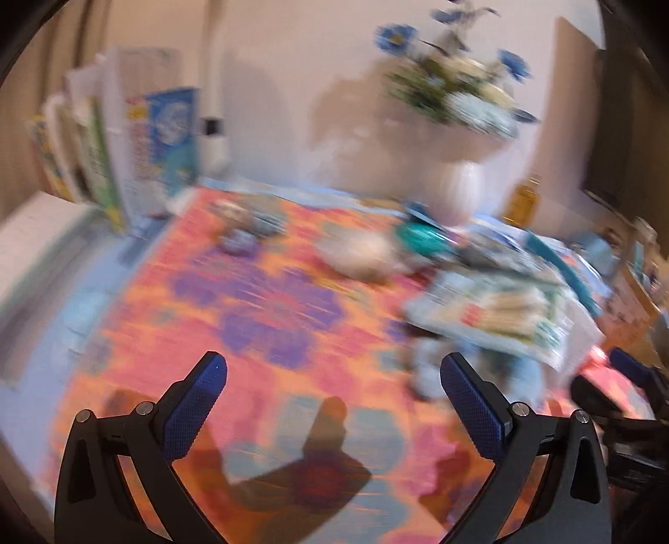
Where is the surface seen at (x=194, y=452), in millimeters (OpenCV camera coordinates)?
(-94, 118, 127)

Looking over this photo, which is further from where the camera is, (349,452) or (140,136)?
(140,136)

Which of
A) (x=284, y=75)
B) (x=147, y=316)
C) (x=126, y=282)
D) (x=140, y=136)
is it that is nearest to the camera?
(x=147, y=316)

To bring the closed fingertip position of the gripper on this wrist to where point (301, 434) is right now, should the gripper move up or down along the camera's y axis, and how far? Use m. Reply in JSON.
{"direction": "down", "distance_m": 0.070}

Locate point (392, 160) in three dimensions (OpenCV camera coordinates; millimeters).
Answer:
(112, -217, 427)

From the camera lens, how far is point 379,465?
136 mm

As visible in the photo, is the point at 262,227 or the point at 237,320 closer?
the point at 237,320

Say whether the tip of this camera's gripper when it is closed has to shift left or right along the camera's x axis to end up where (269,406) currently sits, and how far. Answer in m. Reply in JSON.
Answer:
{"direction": "left", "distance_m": 0.044}

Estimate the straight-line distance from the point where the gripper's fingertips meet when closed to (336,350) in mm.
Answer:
78

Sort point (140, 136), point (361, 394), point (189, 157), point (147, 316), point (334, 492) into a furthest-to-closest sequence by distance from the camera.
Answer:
point (189, 157), point (140, 136), point (147, 316), point (361, 394), point (334, 492)

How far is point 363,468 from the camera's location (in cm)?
13.5

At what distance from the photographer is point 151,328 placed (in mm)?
194

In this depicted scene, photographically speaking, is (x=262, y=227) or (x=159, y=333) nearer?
(x=159, y=333)

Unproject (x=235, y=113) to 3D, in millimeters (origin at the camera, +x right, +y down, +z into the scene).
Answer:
(-175, -302, 373)

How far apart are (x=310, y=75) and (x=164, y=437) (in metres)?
0.478

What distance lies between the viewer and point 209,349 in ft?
0.625

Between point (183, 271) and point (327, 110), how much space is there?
1.130ft

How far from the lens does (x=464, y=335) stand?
172 mm

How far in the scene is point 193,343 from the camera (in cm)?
19.1

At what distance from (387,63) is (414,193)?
0.256m

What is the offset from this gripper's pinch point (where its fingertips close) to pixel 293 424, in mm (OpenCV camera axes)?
(-26, 65, 25)

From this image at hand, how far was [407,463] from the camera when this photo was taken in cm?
13.7

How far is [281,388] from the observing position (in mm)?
175

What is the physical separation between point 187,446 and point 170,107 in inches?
17.73

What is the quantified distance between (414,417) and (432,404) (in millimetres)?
19

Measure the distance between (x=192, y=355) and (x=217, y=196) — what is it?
0.265 m

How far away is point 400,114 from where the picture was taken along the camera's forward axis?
36.7cm
